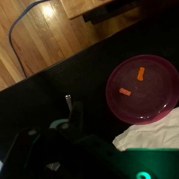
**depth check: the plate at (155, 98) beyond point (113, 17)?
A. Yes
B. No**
B

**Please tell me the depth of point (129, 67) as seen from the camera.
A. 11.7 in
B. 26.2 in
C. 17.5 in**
C

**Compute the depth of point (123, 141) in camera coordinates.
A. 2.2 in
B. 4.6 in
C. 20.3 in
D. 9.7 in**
C

